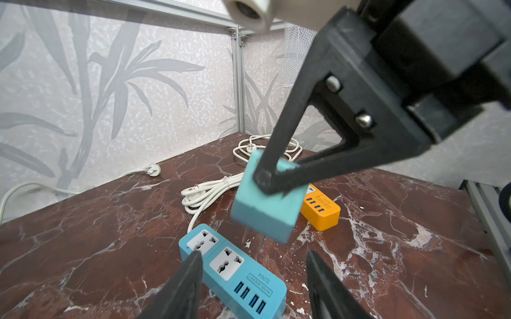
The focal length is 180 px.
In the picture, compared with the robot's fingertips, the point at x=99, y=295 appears lower.
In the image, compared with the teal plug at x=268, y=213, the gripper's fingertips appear lower.
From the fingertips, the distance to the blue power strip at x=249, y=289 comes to 14.6 cm.
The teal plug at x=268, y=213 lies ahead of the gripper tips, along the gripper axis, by 2.0 cm.
